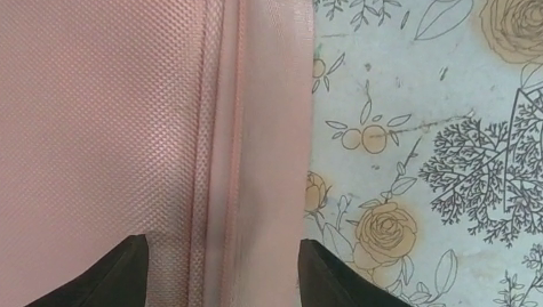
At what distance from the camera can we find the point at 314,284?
128 millimetres

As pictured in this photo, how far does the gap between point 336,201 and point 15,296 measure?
14.2cm

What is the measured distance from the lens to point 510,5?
0.667 feet

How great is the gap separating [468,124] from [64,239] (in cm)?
16.5

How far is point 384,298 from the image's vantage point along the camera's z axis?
96 mm

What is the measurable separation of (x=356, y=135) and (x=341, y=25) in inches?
1.95

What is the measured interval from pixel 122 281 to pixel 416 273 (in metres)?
0.149

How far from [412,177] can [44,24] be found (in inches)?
6.23

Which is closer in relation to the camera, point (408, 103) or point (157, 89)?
point (157, 89)

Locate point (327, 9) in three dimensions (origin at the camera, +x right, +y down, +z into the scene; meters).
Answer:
(0.025, -0.065, 0.229)

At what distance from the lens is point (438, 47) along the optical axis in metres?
0.214

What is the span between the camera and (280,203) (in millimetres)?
184

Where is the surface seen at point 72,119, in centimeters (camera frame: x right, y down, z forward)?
(-6.3, -1.1, 15.2)

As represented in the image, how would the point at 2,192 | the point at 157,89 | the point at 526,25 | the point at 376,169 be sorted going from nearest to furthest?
the point at 157,89 → the point at 2,192 → the point at 526,25 → the point at 376,169

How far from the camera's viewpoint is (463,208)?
0.701 feet

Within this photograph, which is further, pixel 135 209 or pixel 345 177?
pixel 345 177

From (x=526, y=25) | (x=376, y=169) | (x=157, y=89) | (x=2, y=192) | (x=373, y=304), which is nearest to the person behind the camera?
(x=373, y=304)

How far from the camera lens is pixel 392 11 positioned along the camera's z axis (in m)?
0.219

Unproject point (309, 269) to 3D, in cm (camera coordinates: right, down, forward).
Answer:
(1.1, 3.3, 14.0)

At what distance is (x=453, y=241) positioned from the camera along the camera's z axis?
0.216 meters

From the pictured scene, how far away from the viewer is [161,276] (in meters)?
0.147

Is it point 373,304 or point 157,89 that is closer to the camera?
point 373,304

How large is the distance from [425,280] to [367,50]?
0.105 metres
